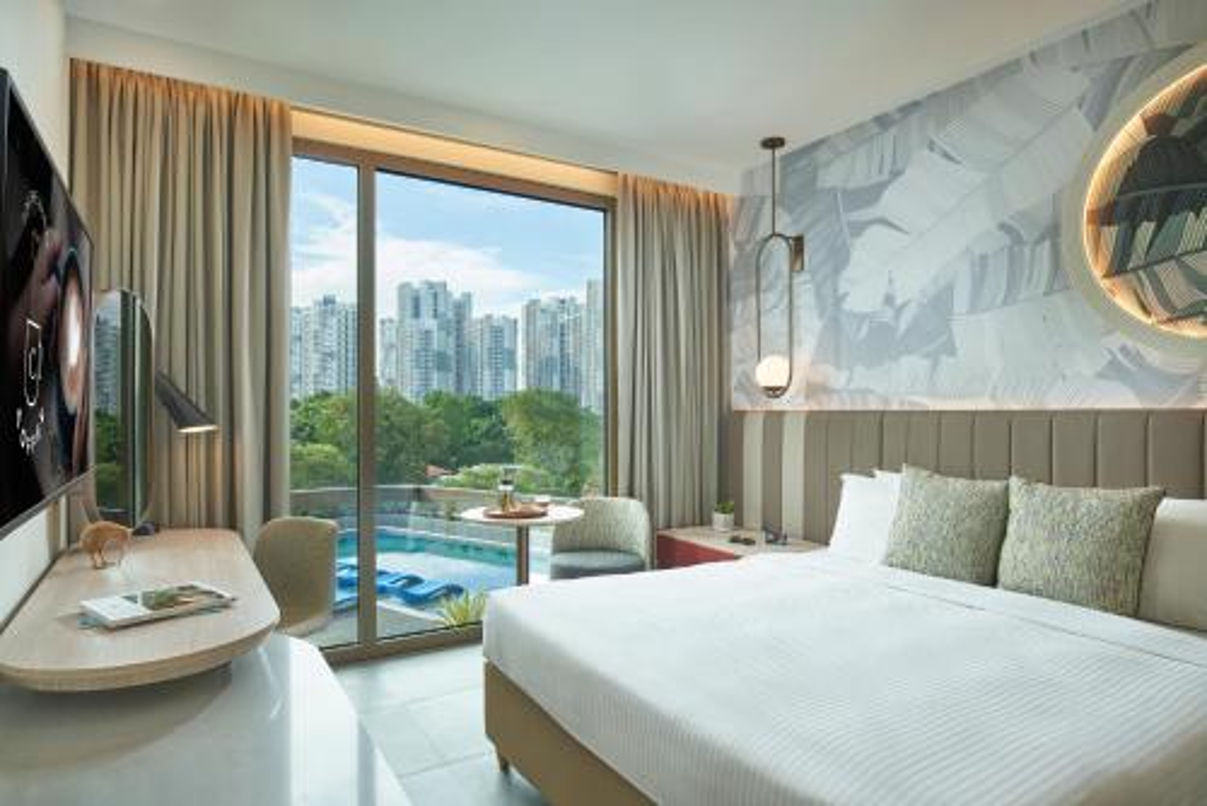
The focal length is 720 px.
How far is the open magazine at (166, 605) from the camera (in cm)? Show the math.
Edge pixels: (80, 617), (231, 593)
Physical size ≈ 37.8 cm
Size in the image = √((231 - 80)² + (617 - 593)²) = 153 px
Distance = focal length · physical size / size in the image = 720 · 37.8 / 153 = 177.9 cm
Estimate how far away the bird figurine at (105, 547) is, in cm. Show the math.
Edge pixels: (78, 542), (130, 542)
Physical size ≈ 16.9 cm
Size in the image = 130 - 78 = 52 px
Distance = focal length · physical size / size in the image = 720 · 16.9 / 52 = 234.0 cm
